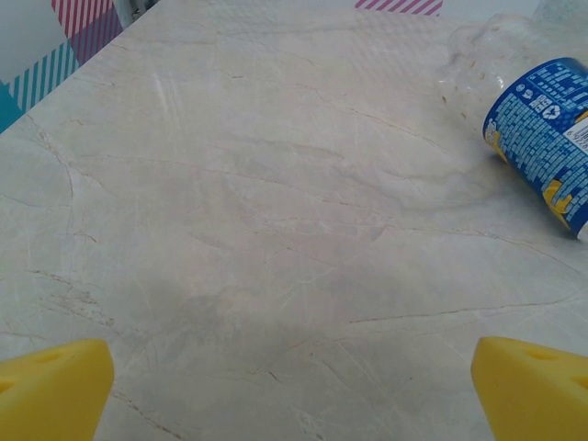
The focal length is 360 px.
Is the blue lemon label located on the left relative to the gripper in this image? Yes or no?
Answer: no
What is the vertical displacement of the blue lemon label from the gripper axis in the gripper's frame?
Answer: up by 3.7 cm
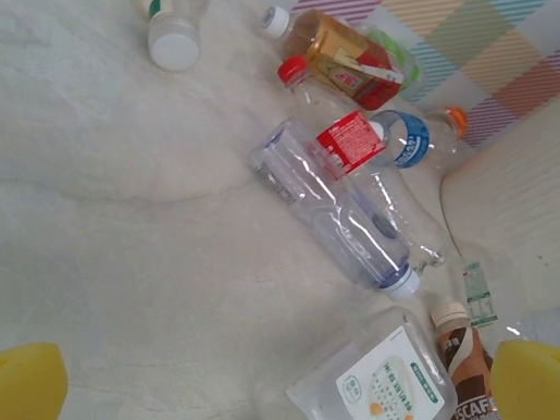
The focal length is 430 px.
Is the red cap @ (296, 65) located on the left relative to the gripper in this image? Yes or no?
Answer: no
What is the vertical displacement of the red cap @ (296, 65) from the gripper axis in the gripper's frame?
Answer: up by 1.1 cm
